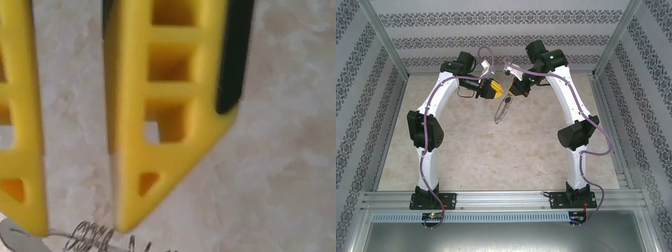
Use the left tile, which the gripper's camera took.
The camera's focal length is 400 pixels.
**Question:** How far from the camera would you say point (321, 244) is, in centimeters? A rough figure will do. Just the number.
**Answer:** 35

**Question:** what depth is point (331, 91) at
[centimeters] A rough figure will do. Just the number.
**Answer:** 41

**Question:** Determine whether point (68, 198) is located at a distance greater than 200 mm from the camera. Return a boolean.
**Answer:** True

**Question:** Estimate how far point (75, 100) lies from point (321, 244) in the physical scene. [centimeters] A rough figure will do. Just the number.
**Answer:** 28

